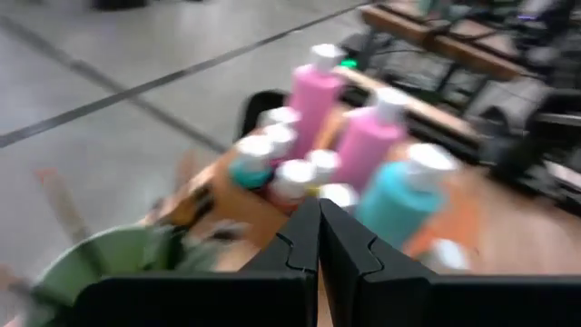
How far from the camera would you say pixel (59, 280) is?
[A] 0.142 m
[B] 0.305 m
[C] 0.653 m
[A]
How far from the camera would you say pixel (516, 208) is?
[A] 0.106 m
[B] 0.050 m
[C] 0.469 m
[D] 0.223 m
[C]
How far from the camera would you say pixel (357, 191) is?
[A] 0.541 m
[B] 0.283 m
[B]
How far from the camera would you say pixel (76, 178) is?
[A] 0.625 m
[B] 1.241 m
[B]
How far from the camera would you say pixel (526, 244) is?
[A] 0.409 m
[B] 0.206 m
[A]
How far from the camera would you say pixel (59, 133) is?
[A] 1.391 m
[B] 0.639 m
[A]
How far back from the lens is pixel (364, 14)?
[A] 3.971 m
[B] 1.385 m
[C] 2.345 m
[B]
